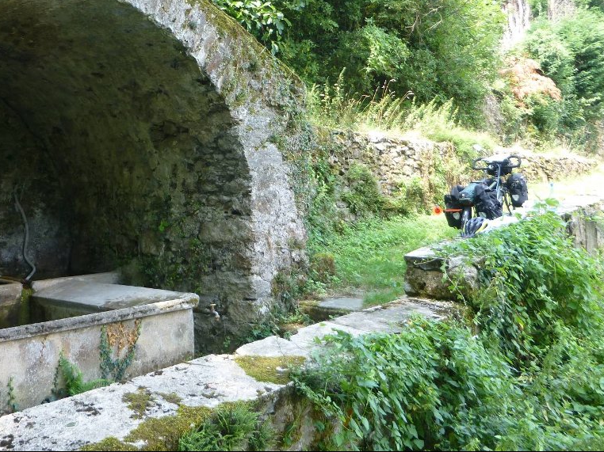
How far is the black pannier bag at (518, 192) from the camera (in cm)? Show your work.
Endpoints: (511, 173), (522, 206)
Actual span ≈ 35.5 cm
Apparent span = √((522 - 511)² + (206 - 173)²) = 35 px
Focal length ≈ 600 px
Depth = focal length · actual span / apparent span = 600 · 35.5 / 35 = 608.6 cm
